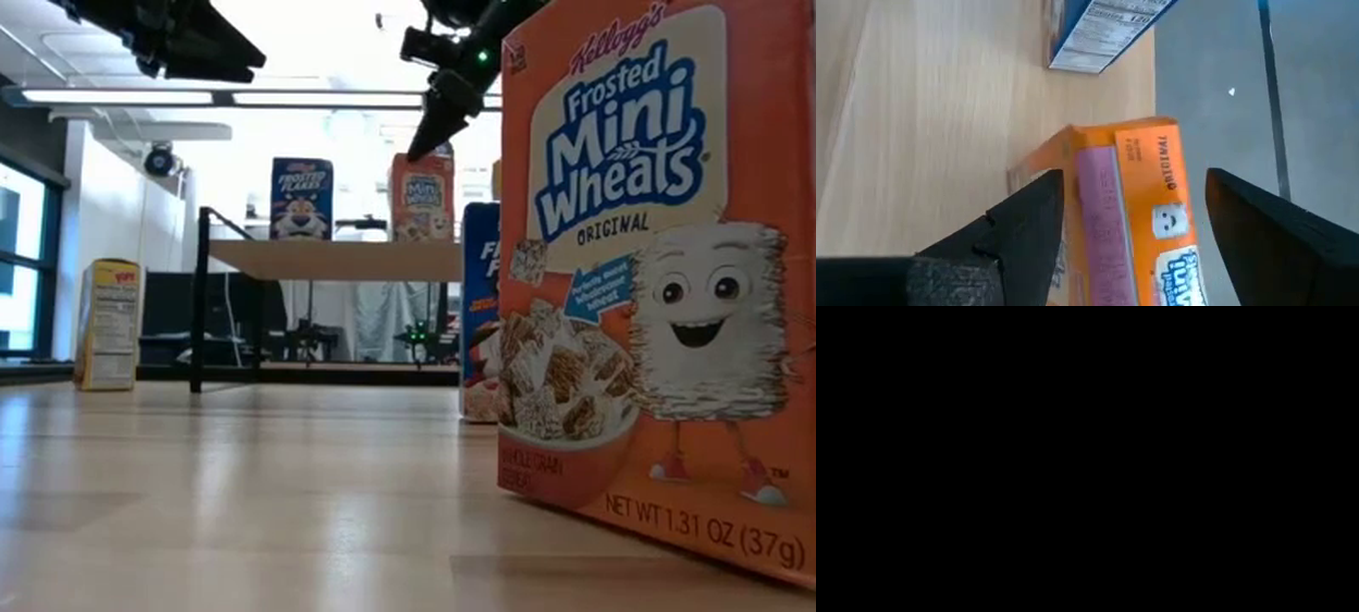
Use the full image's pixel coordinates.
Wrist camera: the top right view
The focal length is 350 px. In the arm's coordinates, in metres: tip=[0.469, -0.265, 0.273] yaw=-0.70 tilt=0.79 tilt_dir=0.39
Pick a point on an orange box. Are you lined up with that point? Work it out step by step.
Orange box: at (1121, 220)
Going straight down, the gripper lands at: (1139, 183)
Offset right in the image: about -0.007 m
Offset up in the image: about -0.011 m
Image right, in the arm's axes = (cos(yaw), sin(yaw)) = (cos(-0.70), sin(-0.70)) = (0.765, -0.644)
Image up, in the arm's axes = (-sin(yaw), cos(yaw)) = (0.644, 0.765)
Move = offset right * image right + offset up * image up = -0.007 * (0.765, -0.644) + (-0.011) * (0.644, 0.765) = (-0.012, -0.004) m
Goal = tip + move = (0.469, -0.265) + (-0.012, -0.004) = (0.457, -0.269) m
Distance to move = sqrt((-0.012)^2 + (-0.004)^2) = 0.013 m
Lined up (within 0.02 m)? 0.013 < 0.02, so yes
